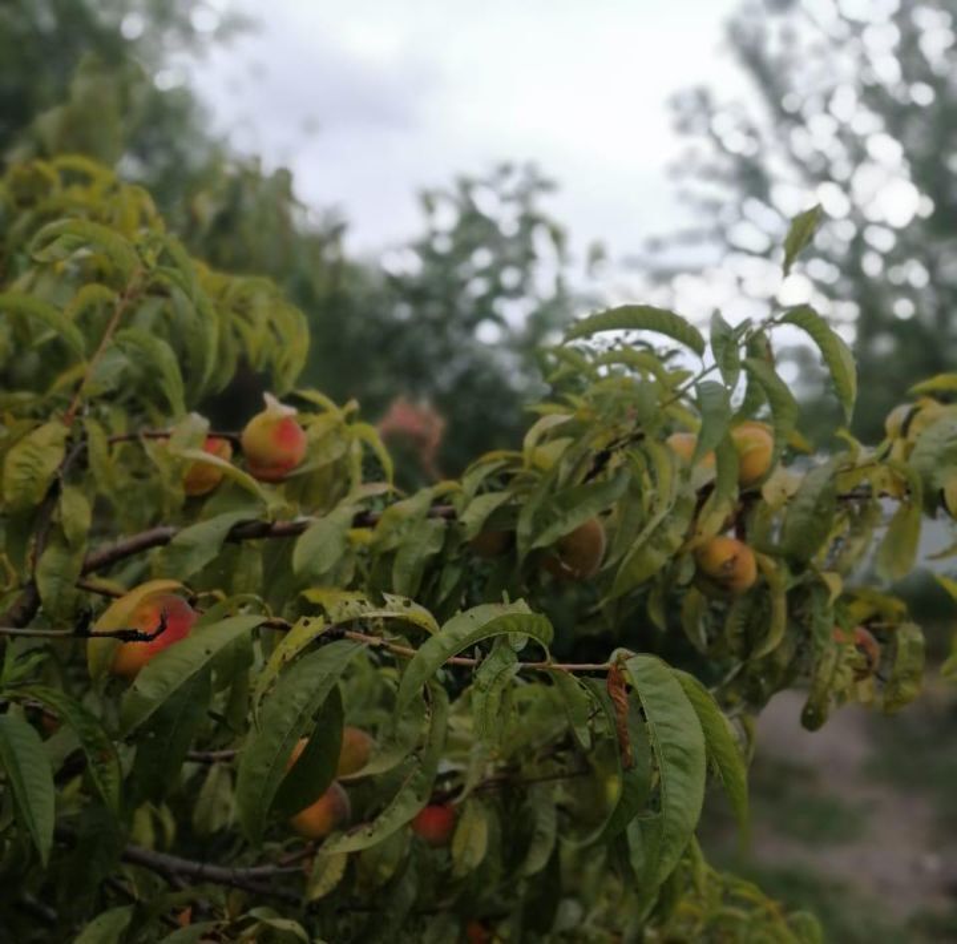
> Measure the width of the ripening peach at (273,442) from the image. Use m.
0.05 m
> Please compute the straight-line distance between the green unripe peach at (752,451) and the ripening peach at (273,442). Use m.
0.36 m
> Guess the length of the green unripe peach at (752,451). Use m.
0.05 m
